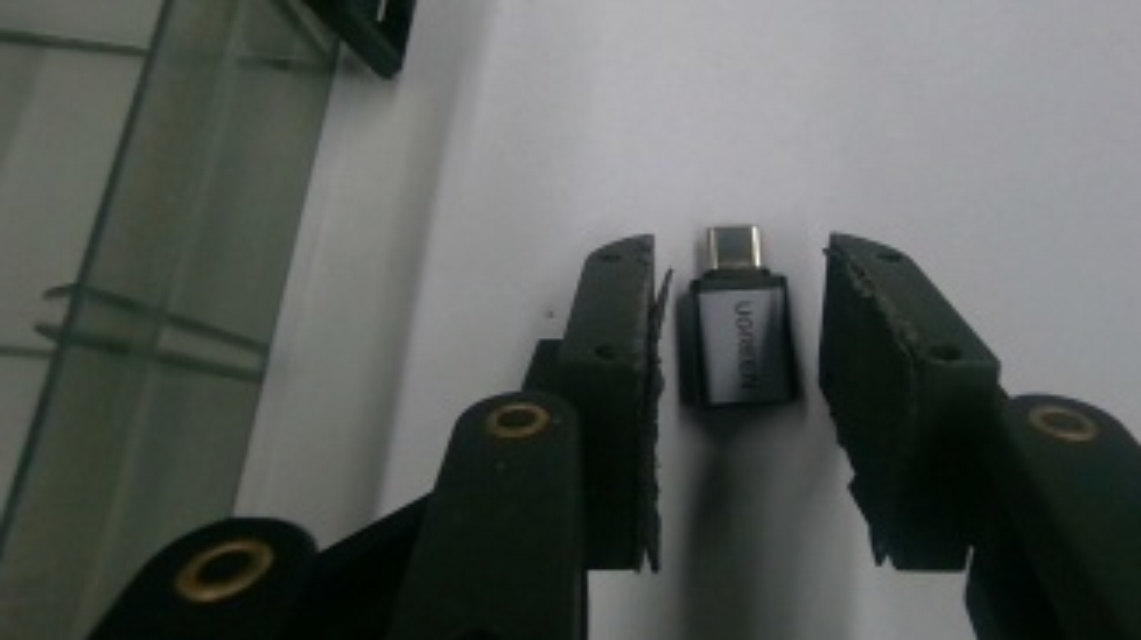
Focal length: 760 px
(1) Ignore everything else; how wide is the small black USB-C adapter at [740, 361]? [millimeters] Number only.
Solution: 13
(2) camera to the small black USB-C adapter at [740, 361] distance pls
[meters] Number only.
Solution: 0.108
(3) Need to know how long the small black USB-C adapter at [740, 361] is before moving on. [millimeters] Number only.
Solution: 27
